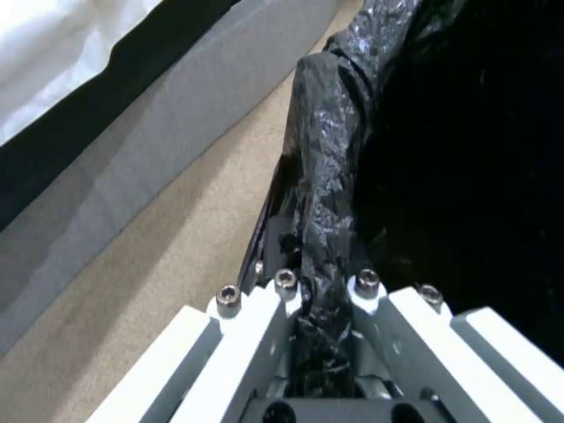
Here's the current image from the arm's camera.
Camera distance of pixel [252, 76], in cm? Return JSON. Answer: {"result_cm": 68.2}
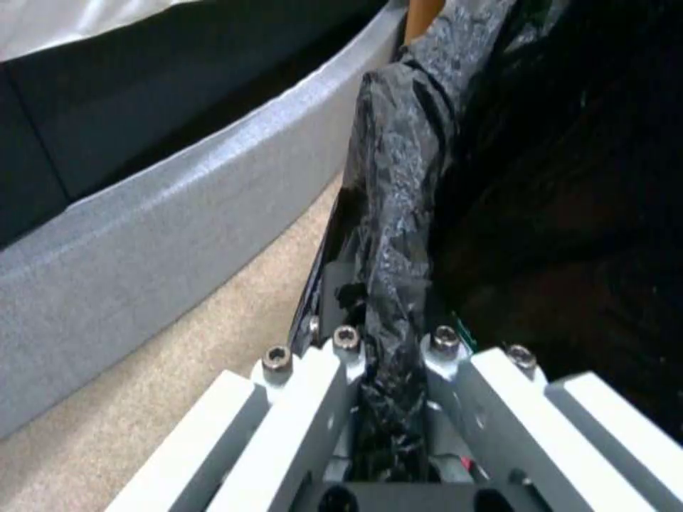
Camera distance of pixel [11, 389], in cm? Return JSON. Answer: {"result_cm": 39.3}
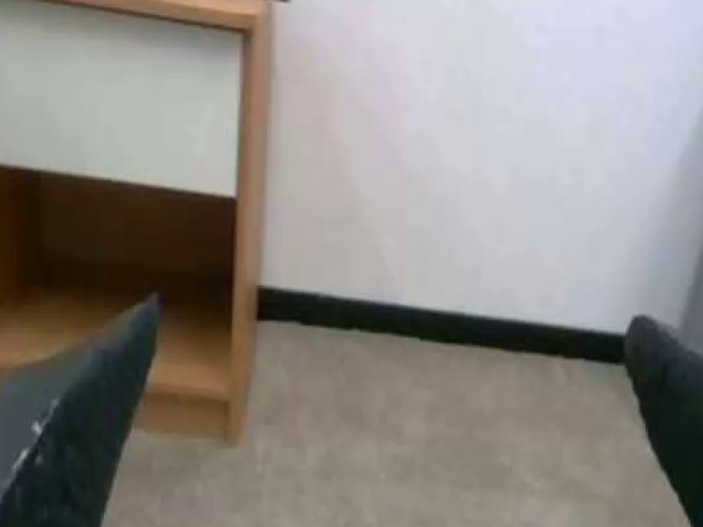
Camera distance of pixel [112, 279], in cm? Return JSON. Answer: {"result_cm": 102.4}
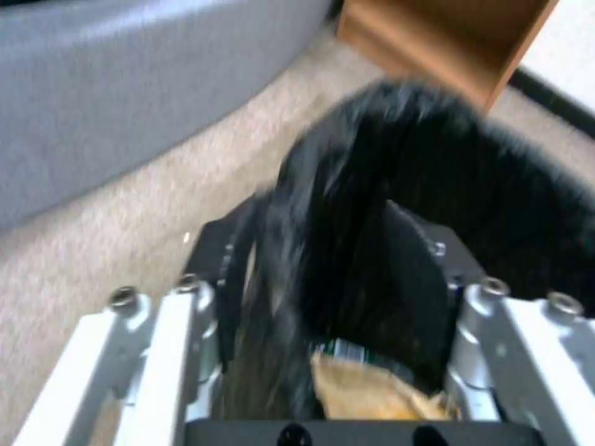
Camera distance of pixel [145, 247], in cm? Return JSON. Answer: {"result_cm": 41.4}
